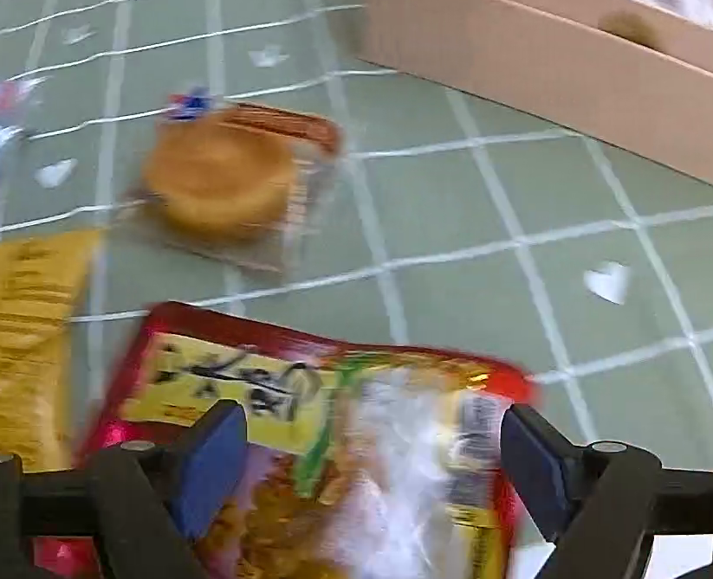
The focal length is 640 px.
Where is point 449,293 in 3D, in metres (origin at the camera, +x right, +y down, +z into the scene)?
(0.030, 0.001, 0.210)

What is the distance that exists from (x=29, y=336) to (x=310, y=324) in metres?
0.089

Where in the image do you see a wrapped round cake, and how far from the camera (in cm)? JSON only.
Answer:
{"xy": [223, 181], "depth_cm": 21.5}

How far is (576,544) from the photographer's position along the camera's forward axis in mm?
65

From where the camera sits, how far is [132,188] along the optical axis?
23.8 cm

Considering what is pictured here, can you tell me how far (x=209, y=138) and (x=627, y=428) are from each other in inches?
6.74

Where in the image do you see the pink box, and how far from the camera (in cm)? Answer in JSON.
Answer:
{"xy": [580, 60], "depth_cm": 22.0}

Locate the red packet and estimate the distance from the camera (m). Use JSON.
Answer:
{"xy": [320, 397], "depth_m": 0.177}

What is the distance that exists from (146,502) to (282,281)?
14.1 centimetres

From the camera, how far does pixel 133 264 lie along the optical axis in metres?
0.219

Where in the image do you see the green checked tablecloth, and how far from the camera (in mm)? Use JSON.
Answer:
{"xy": [535, 216], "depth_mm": 226}

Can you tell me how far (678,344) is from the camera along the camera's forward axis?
0.197 m

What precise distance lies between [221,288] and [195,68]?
121mm

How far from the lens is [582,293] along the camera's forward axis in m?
0.209

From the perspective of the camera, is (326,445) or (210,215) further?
(210,215)

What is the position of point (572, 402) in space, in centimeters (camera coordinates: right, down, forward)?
(6.6, 3.5, 18.9)

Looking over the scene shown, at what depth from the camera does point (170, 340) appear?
193mm

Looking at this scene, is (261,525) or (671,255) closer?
(261,525)

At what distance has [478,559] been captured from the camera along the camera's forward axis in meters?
0.155

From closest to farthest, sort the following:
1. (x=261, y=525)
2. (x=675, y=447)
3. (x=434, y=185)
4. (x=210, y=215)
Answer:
(x=261, y=525) → (x=675, y=447) → (x=210, y=215) → (x=434, y=185)

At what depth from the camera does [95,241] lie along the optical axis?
208 mm
